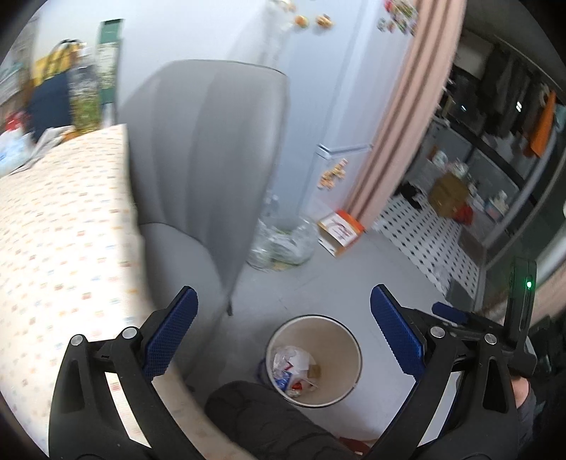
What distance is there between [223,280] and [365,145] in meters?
0.97

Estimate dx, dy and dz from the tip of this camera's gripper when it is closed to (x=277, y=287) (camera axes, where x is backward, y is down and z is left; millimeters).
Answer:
(-885, 257, 25)

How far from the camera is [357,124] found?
84.4 centimetres

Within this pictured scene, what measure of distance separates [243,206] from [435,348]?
0.36m

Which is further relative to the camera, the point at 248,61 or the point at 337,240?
the point at 337,240

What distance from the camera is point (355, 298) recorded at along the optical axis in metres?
1.06

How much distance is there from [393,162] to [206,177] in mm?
997

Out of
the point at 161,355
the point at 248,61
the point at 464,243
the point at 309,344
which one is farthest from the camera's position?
the point at 464,243

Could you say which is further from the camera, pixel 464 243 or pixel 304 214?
pixel 464 243

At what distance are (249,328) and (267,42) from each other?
4.396ft

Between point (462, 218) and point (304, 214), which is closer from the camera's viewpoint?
point (304, 214)

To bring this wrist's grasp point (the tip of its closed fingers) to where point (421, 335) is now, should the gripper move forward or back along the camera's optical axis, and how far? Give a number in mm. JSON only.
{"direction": "back", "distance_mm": 69}

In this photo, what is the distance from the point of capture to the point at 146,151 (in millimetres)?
459

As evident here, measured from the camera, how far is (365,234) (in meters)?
1.44

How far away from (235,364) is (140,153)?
79.7cm

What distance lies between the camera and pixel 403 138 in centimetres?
94.6

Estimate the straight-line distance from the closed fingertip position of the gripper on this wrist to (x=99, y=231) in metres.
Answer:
0.22

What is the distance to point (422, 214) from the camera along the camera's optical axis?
74.16 inches

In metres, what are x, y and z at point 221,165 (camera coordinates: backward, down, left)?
(-0.425, -0.127, 0.125)

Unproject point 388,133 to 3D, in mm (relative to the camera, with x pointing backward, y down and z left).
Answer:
(-1006, -505, -575)

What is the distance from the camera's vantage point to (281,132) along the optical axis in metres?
0.35

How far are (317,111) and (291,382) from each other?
1.00 meters

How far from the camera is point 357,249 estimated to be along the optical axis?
1.31 m

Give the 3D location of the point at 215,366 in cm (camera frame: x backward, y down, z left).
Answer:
(-68.9, 54.3, 26.1)

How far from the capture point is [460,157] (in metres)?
1.90

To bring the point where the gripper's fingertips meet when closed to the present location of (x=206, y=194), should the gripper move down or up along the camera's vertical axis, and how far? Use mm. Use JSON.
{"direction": "up", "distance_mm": 110}

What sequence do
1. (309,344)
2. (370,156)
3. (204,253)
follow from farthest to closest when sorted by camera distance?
(370,156) → (309,344) → (204,253)
